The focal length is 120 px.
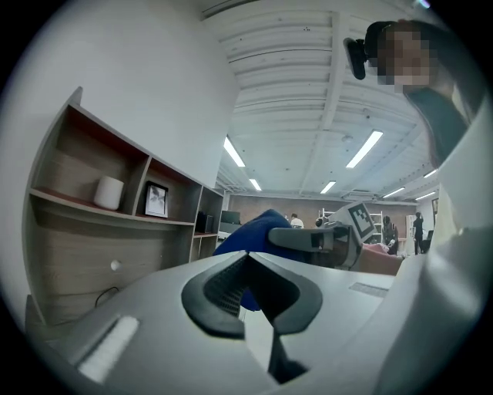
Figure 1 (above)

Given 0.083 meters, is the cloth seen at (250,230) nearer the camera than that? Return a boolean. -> False
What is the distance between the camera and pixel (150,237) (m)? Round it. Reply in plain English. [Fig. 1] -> The picture puts pixel (150,237) at a depth of 0.4 meters.
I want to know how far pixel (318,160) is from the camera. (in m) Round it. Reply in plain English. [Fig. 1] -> Seen from the camera, pixel (318,160) lies at a depth of 2.9 meters.
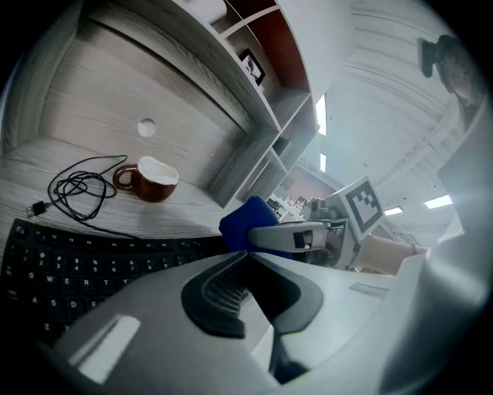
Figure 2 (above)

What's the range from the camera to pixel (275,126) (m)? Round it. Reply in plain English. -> The range from the camera to pixel (275,126) is 0.3 meters.
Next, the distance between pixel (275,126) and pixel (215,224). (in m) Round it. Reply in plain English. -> The estimated distance from pixel (215,224) to pixel (275,126) is 0.4 meters.
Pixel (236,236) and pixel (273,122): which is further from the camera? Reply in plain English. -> From the camera's viewpoint, the farther of pixel (236,236) and pixel (273,122) is pixel (273,122).
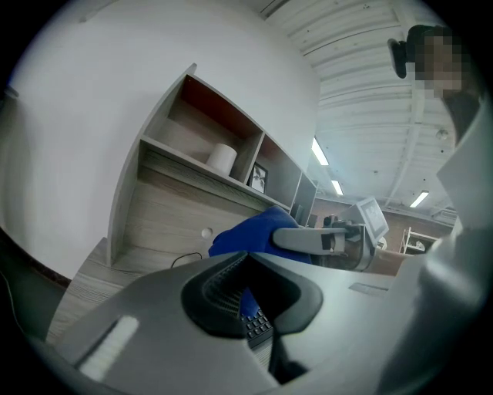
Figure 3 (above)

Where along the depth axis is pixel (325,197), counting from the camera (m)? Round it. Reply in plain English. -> From where the picture was taken, pixel (325,197) is about 4.7 meters away.
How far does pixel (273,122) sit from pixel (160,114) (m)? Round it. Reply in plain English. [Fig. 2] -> The straight-line distance between pixel (160,114) and pixel (273,122) is 0.3 meters.
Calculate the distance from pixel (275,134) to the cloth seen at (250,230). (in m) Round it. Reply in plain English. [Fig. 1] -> Between pixel (275,134) and the cloth seen at (250,230), the distance is 2.6 meters.
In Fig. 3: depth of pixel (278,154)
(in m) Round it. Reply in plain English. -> The camera depth at pixel (278,154) is 0.5 meters.
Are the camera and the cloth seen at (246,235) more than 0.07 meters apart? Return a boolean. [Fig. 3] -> True
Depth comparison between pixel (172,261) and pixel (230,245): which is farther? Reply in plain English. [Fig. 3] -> Comparing pixel (230,245) and pixel (172,261), the more distant object is pixel (172,261).
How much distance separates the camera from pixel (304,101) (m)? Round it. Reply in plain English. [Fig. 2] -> Relative to the camera, pixel (304,101) sits at a depth of 0.3 meters.
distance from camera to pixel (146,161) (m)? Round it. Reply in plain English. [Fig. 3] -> Pixel (146,161) sits 0.3 meters from the camera.
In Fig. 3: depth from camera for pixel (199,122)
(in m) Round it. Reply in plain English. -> Pixel (199,122) lies at roughly 0.4 meters from the camera.
